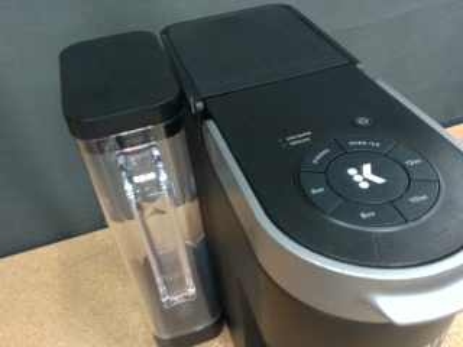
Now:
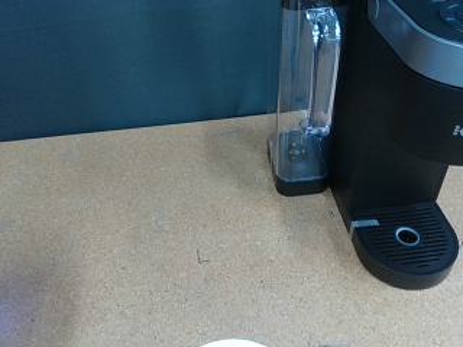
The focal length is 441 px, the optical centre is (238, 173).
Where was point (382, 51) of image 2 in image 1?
[233, 216]
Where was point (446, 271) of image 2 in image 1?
out of view
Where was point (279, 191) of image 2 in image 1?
[161, 346]
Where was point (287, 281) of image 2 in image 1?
out of view
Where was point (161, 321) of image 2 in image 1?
out of view
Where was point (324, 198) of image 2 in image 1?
[221, 346]
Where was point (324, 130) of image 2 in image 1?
[191, 295]
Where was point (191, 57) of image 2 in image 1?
[23, 170]
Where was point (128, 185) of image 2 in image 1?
out of view
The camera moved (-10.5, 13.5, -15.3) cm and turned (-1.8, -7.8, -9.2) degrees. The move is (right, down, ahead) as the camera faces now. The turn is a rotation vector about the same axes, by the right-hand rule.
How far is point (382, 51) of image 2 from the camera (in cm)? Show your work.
Same point in image 1: (233, 216)
Lens distortion: small
Corrected for the turn = (233, 216) rotated by (1.8, 7.8, 9.2) degrees = (287, 206)
Shift in y = 206 - 51 = 155 px
Pixels from centre = 206 - 173 = 33 px
Depth = (focal length × move down - pixels from centre × move ahead) / shift = (441 × 13.5 - 33 × (-15.3)) / 155 = (5953.5 - (-504.9)) / 155 = 6458.4 / 155 = 41.7 cm
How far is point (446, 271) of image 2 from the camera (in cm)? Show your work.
Same point in image 1: out of view, so can't triangulate
Depth by eye ≈ 51.4 cm
